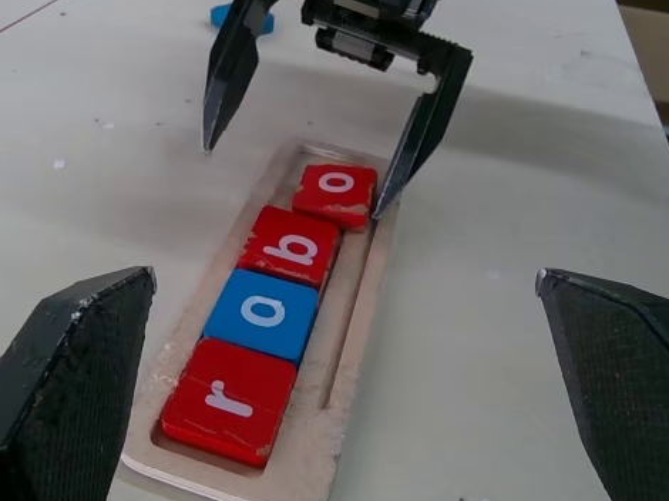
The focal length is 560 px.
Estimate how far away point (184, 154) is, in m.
0.244
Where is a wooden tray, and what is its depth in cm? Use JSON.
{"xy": [288, 493], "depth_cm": 14.5}
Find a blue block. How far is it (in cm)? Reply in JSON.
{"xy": [262, 312], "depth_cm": 18.3}
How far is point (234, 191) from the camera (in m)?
0.232
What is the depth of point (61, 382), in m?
0.066
